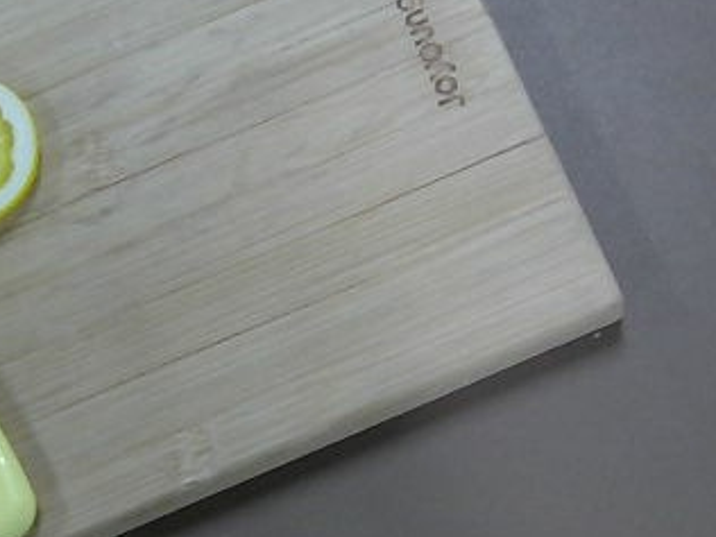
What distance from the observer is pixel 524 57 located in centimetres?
37.3

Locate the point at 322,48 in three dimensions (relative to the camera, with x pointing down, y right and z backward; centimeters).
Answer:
(-7.5, -1.1, -37.0)

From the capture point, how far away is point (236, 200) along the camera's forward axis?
358mm

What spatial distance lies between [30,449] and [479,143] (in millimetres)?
175

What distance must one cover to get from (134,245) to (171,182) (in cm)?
2.5

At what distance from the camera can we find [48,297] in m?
0.360

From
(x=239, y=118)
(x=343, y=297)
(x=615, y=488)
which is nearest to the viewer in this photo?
(x=615, y=488)

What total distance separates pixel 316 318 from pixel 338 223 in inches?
1.29

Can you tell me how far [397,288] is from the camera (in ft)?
1.106

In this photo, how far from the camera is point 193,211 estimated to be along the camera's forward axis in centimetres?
36.0

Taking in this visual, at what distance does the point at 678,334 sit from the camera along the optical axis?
331 millimetres

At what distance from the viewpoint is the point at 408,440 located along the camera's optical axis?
13.30 inches

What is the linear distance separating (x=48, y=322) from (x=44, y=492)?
0.184ft

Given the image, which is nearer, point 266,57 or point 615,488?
point 615,488

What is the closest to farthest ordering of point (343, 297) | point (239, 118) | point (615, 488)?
1. point (615, 488)
2. point (343, 297)
3. point (239, 118)

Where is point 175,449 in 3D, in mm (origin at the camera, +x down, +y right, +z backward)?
(57, -57, -335)

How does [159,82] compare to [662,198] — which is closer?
[662,198]

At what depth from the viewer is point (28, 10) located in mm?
399

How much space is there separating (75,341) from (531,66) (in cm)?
18.0

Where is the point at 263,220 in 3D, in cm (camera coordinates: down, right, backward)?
(-1.5, -3.1, -35.4)

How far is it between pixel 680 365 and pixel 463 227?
0.083 meters

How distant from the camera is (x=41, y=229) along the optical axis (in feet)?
1.210

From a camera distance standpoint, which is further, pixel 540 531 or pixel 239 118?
pixel 239 118
